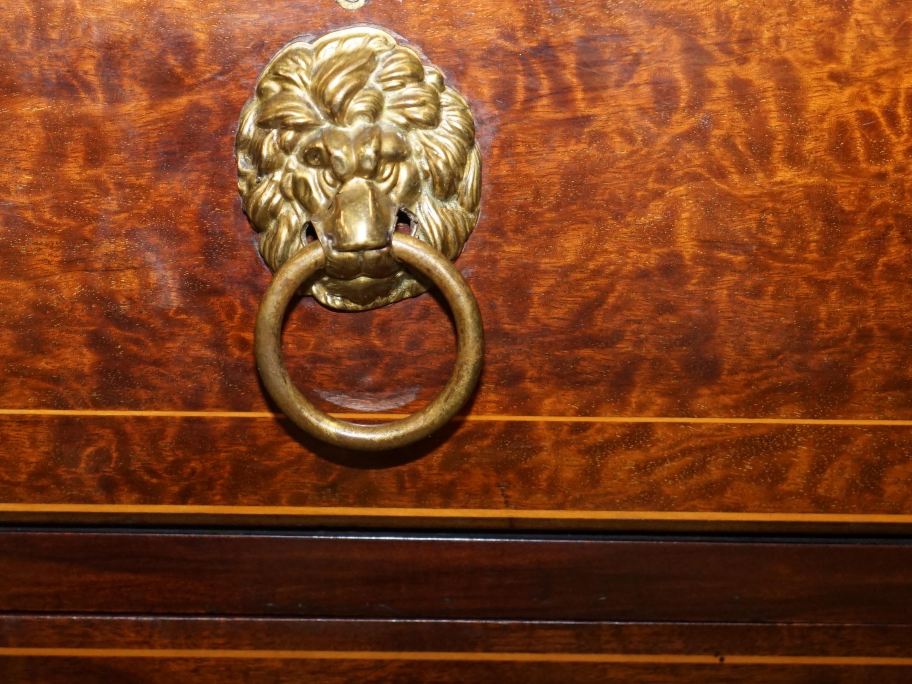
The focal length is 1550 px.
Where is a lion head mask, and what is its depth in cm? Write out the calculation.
Pixel: (357, 162)
Edges: (330, 34), (384, 303)
Span in pixels = √((384 - 330)² + (303 - 34)²) = 274 px
Real span ≈ 6.7 cm
Depth = focal length × real span / span in pixels = 1550 × 6.7 / 274 = 37.9 cm
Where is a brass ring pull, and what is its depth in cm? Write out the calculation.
Pixel: (392, 427)
Edges: (258, 358), (485, 344)
Span in pixels = √((485 - 258)² + (358 - 344)²) = 227 px
Real span ≈ 5.4 cm
Depth = focal length × real span / span in pixels = 1550 × 5.4 / 227 = 36.9 cm
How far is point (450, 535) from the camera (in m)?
0.41
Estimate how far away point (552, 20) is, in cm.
38.6
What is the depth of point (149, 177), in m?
0.39
